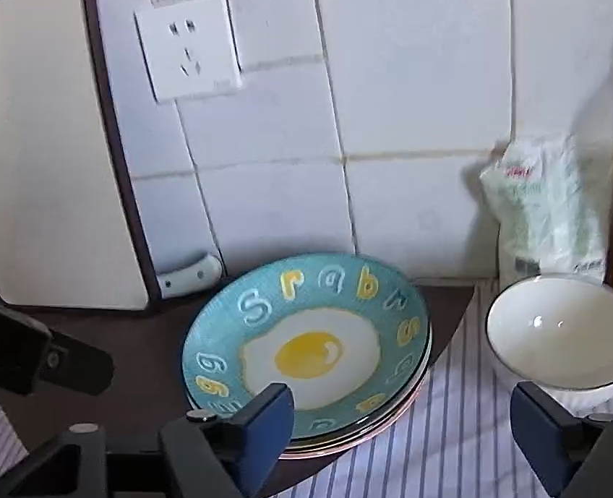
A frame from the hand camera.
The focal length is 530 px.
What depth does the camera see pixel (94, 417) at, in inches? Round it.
17 in
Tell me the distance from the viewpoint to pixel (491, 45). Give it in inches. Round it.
15 in
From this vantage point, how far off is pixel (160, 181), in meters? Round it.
0.54 m
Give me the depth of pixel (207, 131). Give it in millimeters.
496 mm
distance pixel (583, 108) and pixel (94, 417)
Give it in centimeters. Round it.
50 cm
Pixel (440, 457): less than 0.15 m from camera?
no
